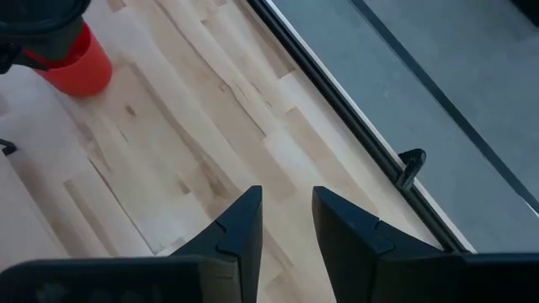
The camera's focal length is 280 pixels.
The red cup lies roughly thirty-seven centimetres from the fingertips.
